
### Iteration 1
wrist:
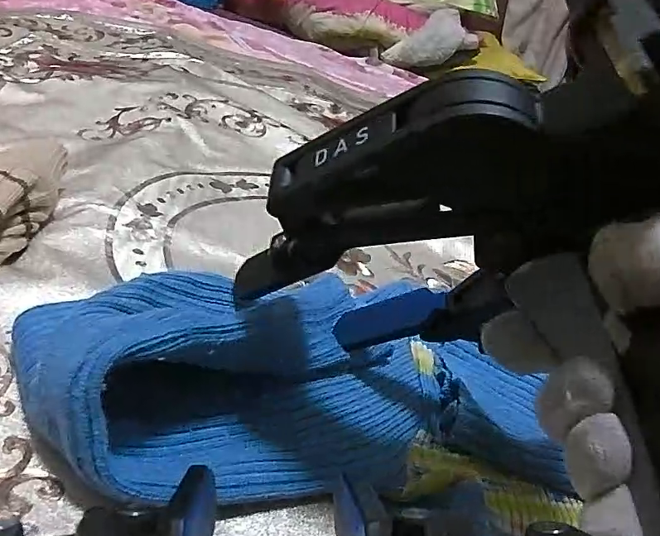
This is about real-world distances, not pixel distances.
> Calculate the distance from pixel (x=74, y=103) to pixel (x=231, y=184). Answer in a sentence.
The vector from pixel (x=74, y=103) to pixel (x=231, y=184) has a length of 16.1 cm.
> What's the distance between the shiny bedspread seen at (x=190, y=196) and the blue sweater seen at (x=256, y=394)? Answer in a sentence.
The blue sweater seen at (x=256, y=394) lies at a distance from the shiny bedspread seen at (x=190, y=196) of about 18.8 cm.
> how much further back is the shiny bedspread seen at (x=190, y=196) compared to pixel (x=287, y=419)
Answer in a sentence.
Along the optical axis, the shiny bedspread seen at (x=190, y=196) is offset behind pixel (x=287, y=419) by 15.6 cm.

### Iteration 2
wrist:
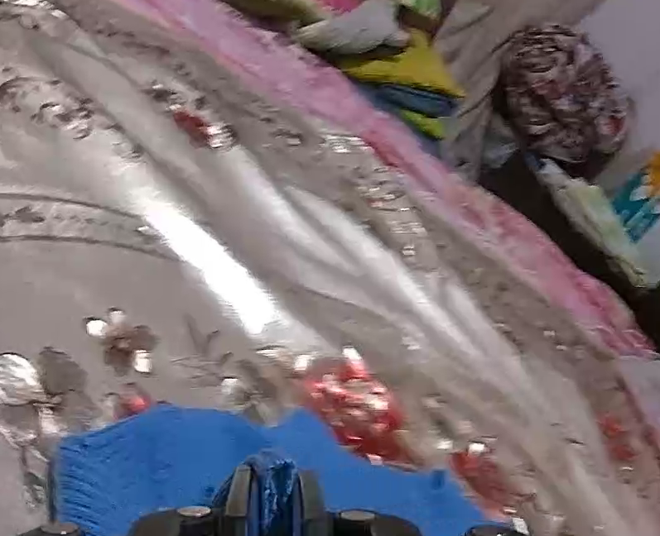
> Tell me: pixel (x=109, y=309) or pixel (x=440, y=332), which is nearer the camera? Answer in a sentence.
Weighing pixel (x=109, y=309) against pixel (x=440, y=332) for camera distance, the nearer is pixel (x=109, y=309).
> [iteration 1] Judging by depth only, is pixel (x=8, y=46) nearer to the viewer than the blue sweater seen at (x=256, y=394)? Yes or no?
No
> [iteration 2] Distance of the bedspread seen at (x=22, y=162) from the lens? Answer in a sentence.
The bedspread seen at (x=22, y=162) sits 32.0 cm from the camera.
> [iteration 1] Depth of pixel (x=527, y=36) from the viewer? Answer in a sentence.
Looking through the camera, pixel (x=527, y=36) is about 196.9 cm away.
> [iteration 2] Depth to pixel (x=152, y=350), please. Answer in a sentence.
The depth of pixel (x=152, y=350) is 30.2 cm.
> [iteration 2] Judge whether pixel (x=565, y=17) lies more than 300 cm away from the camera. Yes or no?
No
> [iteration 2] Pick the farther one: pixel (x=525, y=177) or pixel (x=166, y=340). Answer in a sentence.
Of the pair pixel (x=525, y=177) and pixel (x=166, y=340), the one farther out is pixel (x=525, y=177).
